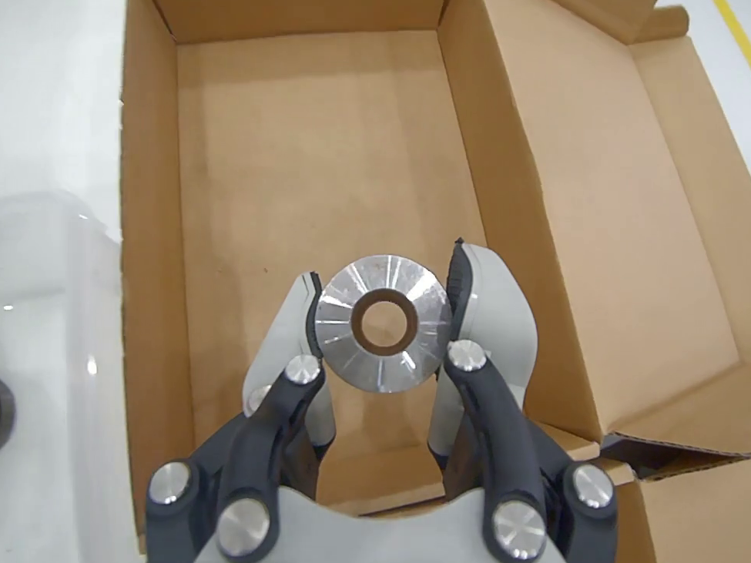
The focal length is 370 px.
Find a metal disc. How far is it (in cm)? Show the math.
Location: (398, 366)
Opposite edges: (382, 255), (382, 392)
Size in the image = 392 - 255 = 137 px
Real size ~ 4.2 cm
Distance = focal length * real size / size in the image = 370 * 4.2 / 137 = 11.3 cm
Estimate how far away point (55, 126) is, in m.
0.25
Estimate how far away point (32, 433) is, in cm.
20.3
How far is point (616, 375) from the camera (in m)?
0.19
